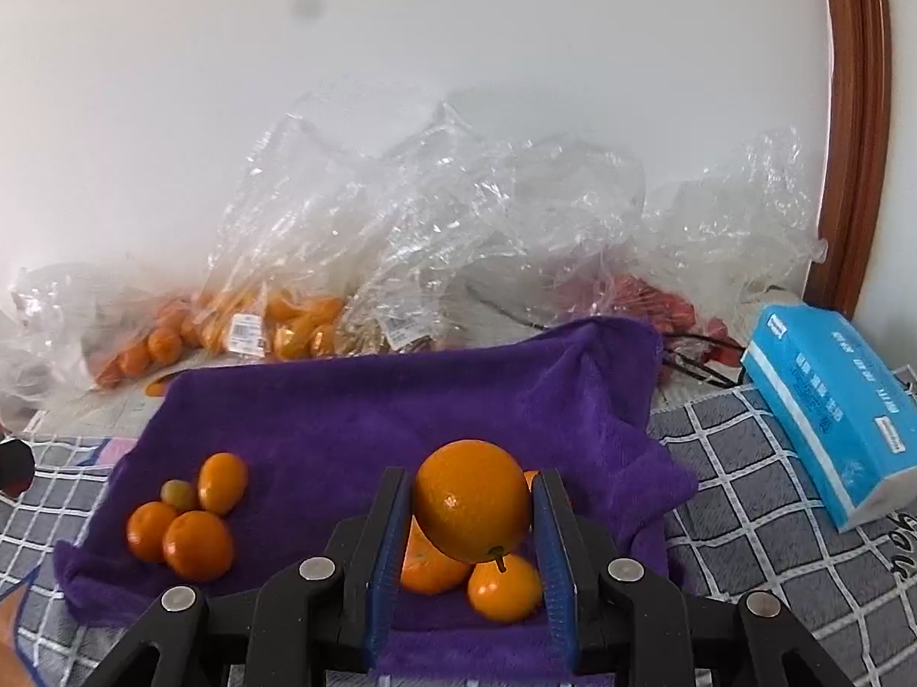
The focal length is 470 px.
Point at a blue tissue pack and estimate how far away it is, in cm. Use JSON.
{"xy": [862, 437], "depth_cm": 18.6}
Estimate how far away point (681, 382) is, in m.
0.322
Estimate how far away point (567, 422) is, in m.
0.295
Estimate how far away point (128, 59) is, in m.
0.322
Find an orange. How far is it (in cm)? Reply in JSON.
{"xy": [469, 491], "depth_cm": 10.9}
